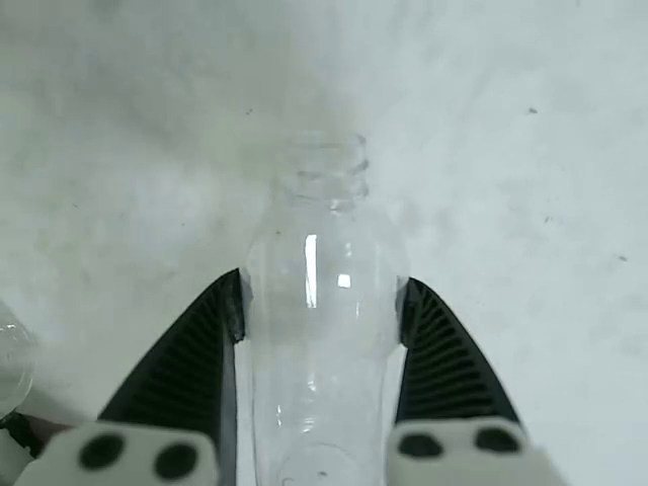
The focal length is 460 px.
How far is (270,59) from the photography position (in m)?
0.135

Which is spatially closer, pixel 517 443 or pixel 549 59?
pixel 517 443

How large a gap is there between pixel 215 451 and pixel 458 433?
1.61 inches

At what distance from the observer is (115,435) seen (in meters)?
0.075

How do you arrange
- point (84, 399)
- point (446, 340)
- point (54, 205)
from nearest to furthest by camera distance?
point (446, 340) → point (54, 205) → point (84, 399)

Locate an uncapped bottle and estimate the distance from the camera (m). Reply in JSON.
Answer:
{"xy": [322, 233], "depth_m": 0.148}

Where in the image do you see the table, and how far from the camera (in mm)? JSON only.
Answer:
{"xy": [506, 122], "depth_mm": 139}

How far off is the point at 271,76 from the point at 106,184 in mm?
69

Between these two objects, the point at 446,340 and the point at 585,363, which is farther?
the point at 585,363

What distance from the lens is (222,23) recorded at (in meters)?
0.132

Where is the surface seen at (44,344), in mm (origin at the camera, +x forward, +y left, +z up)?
(190, 121, -42)

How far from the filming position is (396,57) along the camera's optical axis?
13.3cm

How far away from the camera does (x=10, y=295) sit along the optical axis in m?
0.180

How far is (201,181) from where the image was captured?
15.3 cm

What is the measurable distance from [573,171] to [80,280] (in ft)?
0.586

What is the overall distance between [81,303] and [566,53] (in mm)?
188

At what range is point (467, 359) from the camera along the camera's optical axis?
10.0cm

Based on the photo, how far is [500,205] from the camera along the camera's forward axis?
0.151 m

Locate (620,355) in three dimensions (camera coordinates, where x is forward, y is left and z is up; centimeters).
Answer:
(17.6, -11.0, -4.3)
